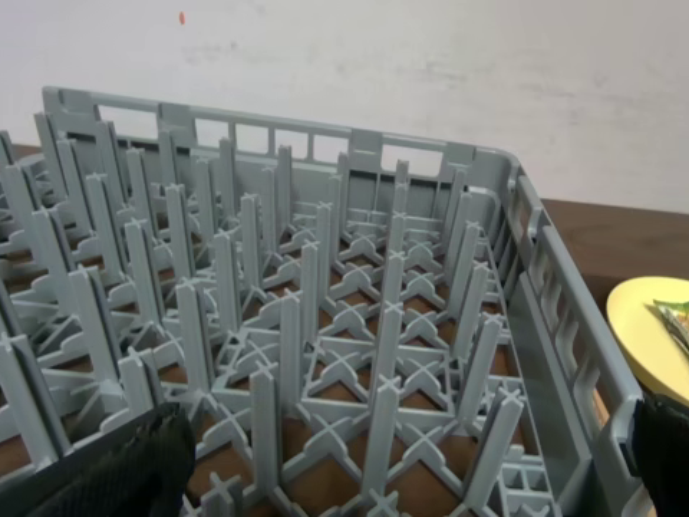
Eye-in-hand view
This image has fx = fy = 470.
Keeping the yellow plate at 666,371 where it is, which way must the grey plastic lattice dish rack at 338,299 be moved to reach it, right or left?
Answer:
right
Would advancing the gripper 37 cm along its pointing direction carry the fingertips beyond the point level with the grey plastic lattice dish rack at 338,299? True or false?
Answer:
True
